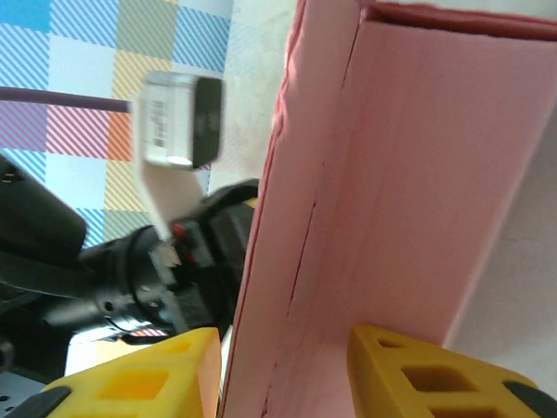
Out of the spot at (525, 366) and the spot at (139, 217), closest to the camera is the spot at (525, 366).
Looking through the camera, the spot at (489, 135) is about 77 mm away.
The distance from the spot at (6, 216) to the spot at (483, 163) is 179 mm.
